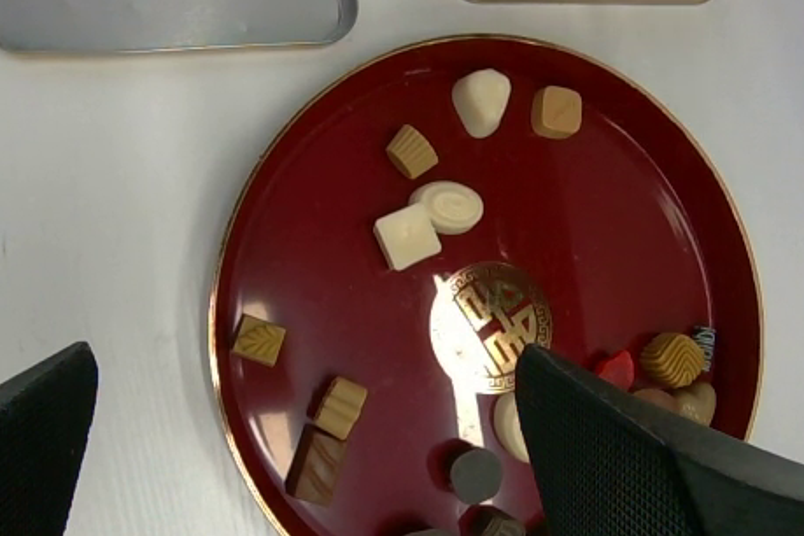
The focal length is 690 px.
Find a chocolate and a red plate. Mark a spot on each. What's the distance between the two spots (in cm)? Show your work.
Chocolate: pixel (312, 477), depth: about 32.5 cm
Red plate: pixel (617, 216), depth: about 38.5 cm
Offset in the image plane: about 21.4 cm
Depth offset = 38.5 - 32.5 = 6.0 cm
Distance = sqrt(offset in the image plane^2 + depth offset^2) = sqrt(21.4^2 + 6.0^2) = 22.2 cm
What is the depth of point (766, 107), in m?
0.42
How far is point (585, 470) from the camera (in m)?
0.11
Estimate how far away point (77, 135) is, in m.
0.33
